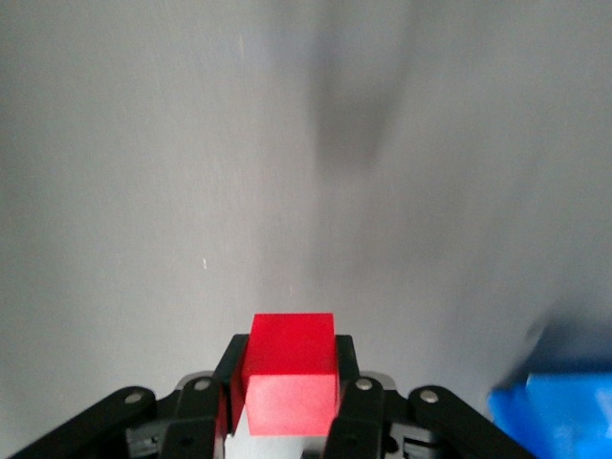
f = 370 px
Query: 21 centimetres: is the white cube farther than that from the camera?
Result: not visible
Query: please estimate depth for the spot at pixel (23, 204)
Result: 24.8 centimetres
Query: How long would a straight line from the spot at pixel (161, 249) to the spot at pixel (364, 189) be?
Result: 15.3 centimetres
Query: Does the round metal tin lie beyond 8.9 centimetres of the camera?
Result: not in this picture
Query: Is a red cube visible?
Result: yes
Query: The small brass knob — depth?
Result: small brass knob not found
